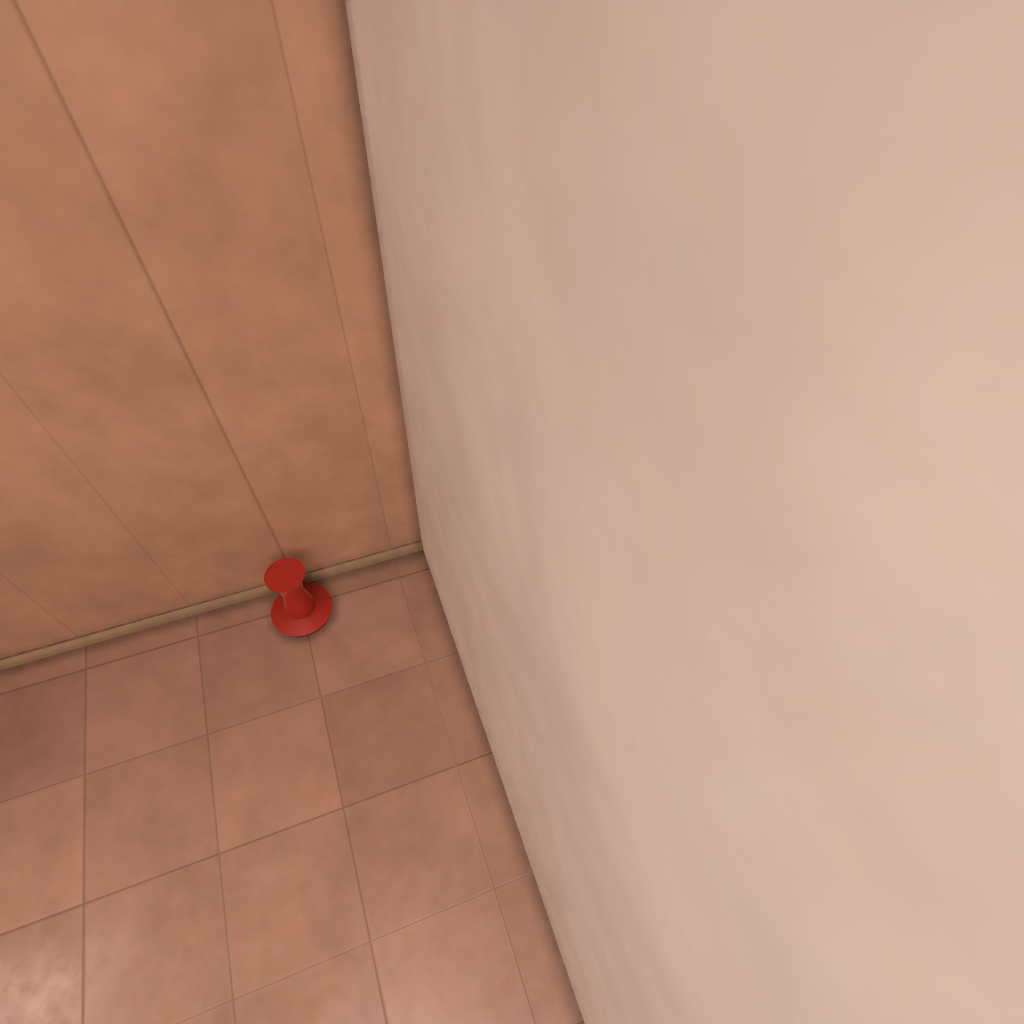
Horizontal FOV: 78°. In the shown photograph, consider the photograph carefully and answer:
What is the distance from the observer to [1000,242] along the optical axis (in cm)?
16.4

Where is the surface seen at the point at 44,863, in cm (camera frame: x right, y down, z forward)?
(-111.1, 83.6, 151.0)

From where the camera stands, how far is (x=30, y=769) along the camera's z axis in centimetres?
162.8

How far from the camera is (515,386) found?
0.605 meters

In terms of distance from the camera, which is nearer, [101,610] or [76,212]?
[76,212]

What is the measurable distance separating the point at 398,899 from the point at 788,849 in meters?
1.420

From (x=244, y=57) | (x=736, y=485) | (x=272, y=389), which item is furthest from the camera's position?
(x=272, y=389)

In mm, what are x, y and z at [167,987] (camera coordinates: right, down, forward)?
(-751, 1036, 1384)

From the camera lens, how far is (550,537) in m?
0.629

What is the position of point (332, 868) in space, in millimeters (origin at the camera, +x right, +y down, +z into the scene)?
(-432, 857, 1527)

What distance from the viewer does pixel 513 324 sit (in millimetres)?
561

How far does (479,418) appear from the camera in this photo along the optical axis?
2.578 feet

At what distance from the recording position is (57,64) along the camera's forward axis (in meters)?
0.835

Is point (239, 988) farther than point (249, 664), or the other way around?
point (249, 664)

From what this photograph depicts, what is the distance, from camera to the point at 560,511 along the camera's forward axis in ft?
1.889

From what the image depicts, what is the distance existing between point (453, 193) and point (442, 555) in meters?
1.042

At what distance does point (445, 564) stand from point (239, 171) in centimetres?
91.1

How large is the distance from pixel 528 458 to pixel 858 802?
41.5 centimetres

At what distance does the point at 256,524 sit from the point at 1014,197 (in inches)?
68.02

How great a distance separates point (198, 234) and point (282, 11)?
0.360 meters

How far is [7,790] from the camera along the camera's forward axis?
1598 millimetres

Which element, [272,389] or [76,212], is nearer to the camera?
[76,212]

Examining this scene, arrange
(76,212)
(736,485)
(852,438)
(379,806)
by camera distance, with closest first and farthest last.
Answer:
(852,438) < (736,485) < (76,212) < (379,806)
